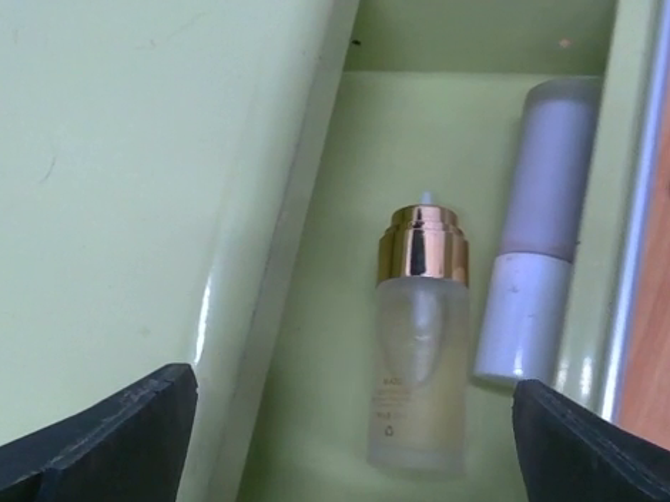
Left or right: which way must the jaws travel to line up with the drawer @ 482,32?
right
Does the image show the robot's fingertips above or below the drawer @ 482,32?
below
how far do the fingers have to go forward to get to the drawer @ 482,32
16.5 cm
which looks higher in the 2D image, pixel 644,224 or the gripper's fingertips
pixel 644,224
